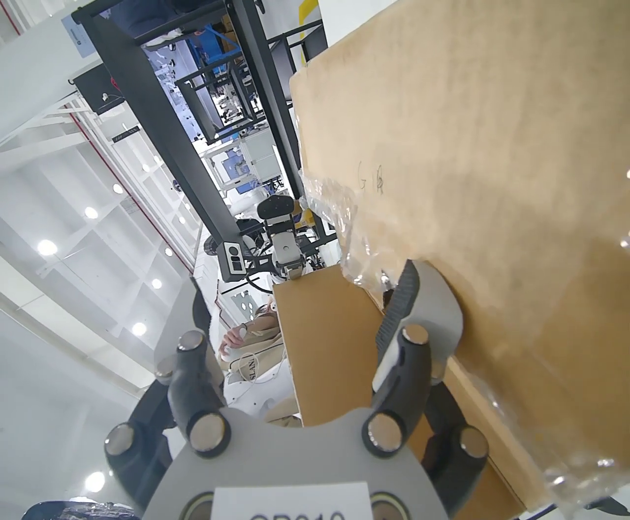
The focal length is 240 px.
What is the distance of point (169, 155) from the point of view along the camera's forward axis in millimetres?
591

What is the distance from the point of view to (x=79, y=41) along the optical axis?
2.03 m

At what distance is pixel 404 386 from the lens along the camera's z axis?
66 mm

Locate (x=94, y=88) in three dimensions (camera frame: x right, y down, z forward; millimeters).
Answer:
(-2398, -1821, 2381)

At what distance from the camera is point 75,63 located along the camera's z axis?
214.8cm

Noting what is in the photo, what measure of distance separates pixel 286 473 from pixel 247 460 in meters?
0.01

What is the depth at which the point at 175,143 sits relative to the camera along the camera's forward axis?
65.8 cm

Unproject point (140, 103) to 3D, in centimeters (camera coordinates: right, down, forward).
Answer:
(-40.1, -35.1, 52.4)

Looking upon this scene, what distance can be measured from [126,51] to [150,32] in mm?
134

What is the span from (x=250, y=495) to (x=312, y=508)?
0.55 inches

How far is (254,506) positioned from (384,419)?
0.04 m

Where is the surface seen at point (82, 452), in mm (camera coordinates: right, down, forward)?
(-2721, 2343, 2496)

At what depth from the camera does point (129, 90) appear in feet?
1.64

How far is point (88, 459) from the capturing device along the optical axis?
2.53 m

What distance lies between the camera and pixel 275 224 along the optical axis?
397 millimetres

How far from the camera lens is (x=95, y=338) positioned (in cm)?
296.8
